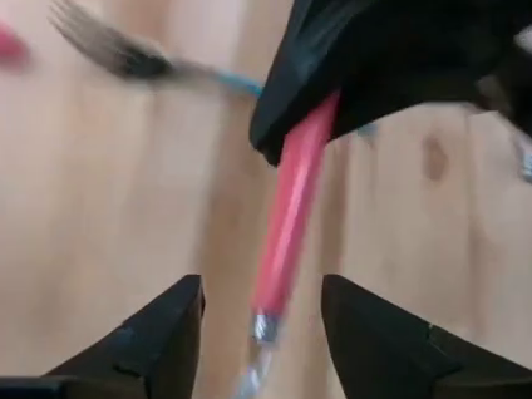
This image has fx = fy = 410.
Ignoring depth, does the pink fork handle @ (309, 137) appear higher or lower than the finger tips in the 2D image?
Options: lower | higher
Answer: higher
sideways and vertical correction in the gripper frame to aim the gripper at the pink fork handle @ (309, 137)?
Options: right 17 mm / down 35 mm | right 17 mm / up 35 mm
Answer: right 17 mm / up 35 mm
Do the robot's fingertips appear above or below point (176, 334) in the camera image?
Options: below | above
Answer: above
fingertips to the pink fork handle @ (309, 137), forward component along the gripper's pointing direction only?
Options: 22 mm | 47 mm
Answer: 47 mm
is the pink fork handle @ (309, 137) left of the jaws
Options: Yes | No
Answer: No
